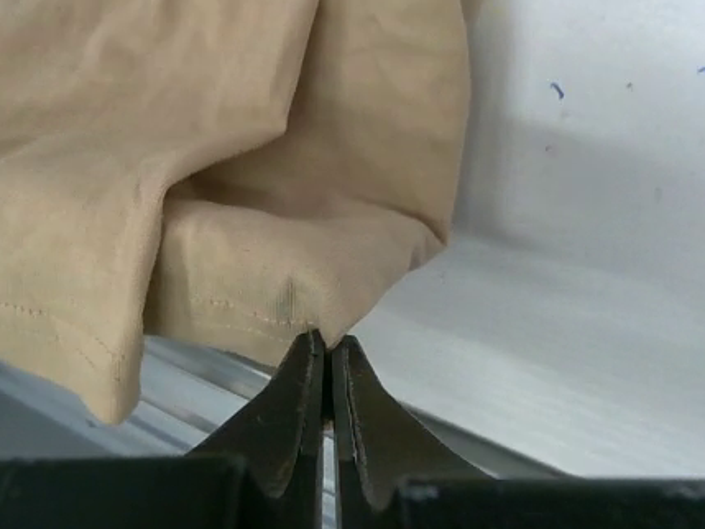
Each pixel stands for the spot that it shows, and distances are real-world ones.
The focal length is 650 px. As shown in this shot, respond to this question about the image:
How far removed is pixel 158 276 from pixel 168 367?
0.16m

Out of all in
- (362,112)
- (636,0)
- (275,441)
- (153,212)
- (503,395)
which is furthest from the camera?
(503,395)

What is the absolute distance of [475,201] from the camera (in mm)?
213

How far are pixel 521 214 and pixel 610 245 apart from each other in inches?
1.11

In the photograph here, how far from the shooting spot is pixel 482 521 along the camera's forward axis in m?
0.03

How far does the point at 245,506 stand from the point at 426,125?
0.16m

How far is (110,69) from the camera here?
0.710 ft

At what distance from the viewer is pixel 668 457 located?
0.705 ft

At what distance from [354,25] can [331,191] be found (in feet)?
0.16

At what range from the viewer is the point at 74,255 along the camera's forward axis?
0.487 ft

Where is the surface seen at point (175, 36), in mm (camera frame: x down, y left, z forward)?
(-76, 59, 215)

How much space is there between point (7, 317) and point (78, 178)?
0.139 ft

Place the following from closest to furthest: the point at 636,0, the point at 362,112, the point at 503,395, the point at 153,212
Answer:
1. the point at 153,212
2. the point at 636,0
3. the point at 362,112
4. the point at 503,395

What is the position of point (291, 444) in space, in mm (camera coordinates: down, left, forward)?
(24, 8, 84)

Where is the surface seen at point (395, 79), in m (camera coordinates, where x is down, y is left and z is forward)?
(-0.055, -0.012, 0.192)

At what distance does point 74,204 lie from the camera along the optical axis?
150mm

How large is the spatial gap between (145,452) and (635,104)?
0.27 m

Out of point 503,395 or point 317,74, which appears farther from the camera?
point 503,395

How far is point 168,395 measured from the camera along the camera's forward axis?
0.30 m

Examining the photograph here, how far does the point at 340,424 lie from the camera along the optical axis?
9.4 cm

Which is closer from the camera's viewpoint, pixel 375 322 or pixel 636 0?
pixel 636 0

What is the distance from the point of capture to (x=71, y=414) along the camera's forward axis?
0.34 metres
